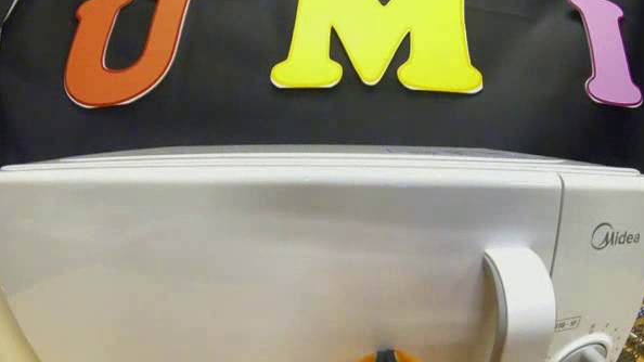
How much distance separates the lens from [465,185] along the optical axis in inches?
4.36

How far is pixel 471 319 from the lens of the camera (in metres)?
0.12

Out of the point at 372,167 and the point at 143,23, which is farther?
the point at 143,23

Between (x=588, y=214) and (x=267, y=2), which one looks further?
(x=267, y=2)

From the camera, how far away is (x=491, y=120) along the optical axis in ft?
1.59

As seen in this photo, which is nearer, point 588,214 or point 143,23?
point 588,214

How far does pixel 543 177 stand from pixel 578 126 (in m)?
0.51

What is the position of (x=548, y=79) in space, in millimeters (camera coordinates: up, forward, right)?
(203, 467, 365)

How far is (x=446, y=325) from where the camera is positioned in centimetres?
11.8

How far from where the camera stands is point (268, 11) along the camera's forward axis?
0.51 m

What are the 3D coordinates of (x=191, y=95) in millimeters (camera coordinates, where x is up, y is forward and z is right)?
(153, 514, -213)

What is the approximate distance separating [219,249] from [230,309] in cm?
2.8

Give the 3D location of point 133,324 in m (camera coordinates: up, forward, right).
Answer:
(-0.070, 0.130, -0.090)

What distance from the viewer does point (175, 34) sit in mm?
508

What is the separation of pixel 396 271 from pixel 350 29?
1.635 feet

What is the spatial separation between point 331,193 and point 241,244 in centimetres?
3.9

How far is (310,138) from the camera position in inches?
20.21

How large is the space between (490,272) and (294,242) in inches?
2.80

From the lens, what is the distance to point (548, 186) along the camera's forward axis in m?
0.11

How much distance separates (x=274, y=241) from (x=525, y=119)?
1.669 feet

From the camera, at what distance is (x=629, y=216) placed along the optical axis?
0.10 metres
